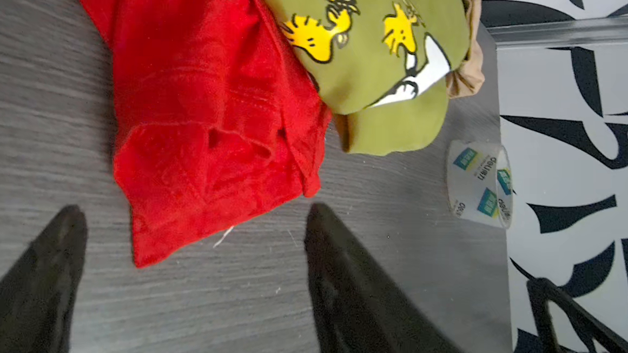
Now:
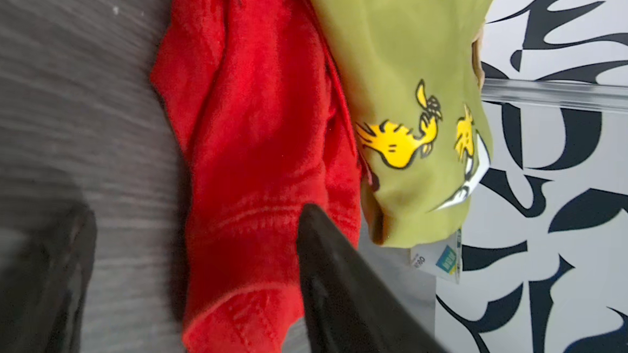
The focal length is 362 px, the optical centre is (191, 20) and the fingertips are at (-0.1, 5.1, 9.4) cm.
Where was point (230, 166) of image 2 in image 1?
[141, 45]
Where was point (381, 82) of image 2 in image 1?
out of view
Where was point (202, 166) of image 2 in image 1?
[118, 49]
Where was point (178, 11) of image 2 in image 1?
out of view
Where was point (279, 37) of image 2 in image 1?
out of view
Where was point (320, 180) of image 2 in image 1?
[225, 56]
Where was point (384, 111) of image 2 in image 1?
[289, 5]
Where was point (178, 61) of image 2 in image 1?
out of view
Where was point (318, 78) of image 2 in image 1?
out of view
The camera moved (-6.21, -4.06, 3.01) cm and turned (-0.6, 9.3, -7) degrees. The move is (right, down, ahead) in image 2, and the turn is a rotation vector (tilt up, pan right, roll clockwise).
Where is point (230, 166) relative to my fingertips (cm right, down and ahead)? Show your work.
In image 1: (141, 45)
Lens distortion: small
Without the rotation = (141, 45) rotated by (0.6, -9.3, 7) degrees = (77, 32)
Parallax in x = 77 - 230 = -153 px
Pixels from centre = 77 - 191 = -114 px
Depth = (focal length · move right - pixels from centre · move ahead) / parallax = (362 · (-6.21) - (-114) · 3.01) / (-153) = (-2248.02 - (-343.14)) / (-153) = -1904.88 / (-153) = 12.5 cm
Right of the camera ≈ 1.4 cm
Down from the camera ≈ 4.7 cm
Offset = (right, down, depth) - fingertips = (1.4, 4.7, 12.5) - (-0.1, 5.1, 9.4) = (1.5, -0.4, 3.1) cm
Between the fingers? no
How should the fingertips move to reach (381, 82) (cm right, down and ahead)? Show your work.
In image 1: out of view, so can't triangulate
Estimated depth ≈ 14.8 cm
Right of the camera = (x - centre x) · depth / focal length = (381 - 191) · 14.8 / 362 = 7.8 cm
Down from the camera = (y - centre y) · depth / focal length = (82 - 20) · 14.8 / 362 = 2.5 cm
Offset = (right, down, depth) - fingertips = (7.8, 2.5, 14.8) - (-0.1, 5.1, 9.4) = (7.9, -2.6, 5.4) cm
Between the fingers? no
